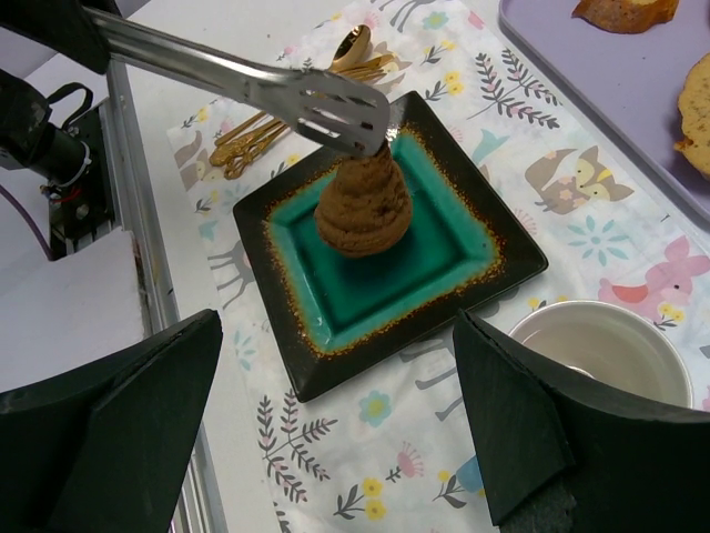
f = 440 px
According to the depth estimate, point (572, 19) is 38.0 cm from the camera.
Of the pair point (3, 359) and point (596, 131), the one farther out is point (3, 359).
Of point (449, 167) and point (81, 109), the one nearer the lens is point (449, 167).
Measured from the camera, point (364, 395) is 33.3 cm away.
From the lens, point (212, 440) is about 37.1 cm away.
